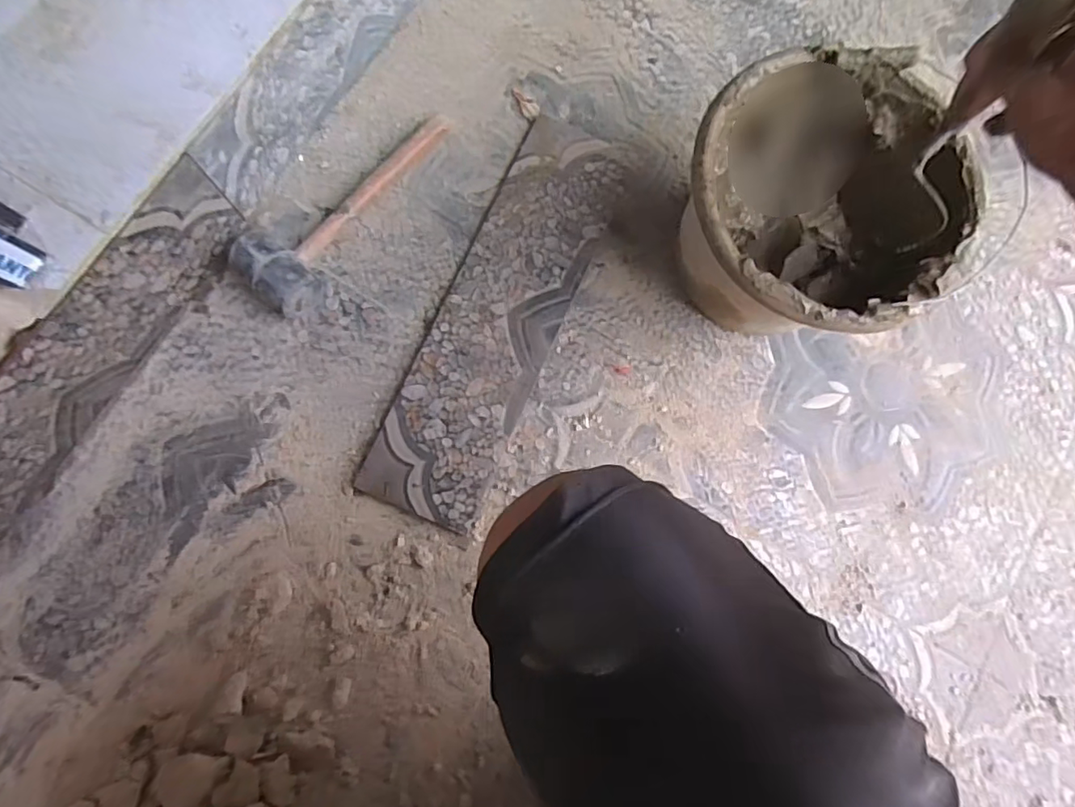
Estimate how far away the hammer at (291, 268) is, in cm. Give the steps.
Opposite edges: (228, 264), (448, 129)
Actual span across the line of sight ≈ 29.0 cm
Span in pixels = √((448 - 228)² + (264 - 129)²) = 258 px
Focal length ≈ 560 px
Distance from the camera = focal length · actual span / span in pixels = 560 · 29.0 / 258 = 62.9 cm
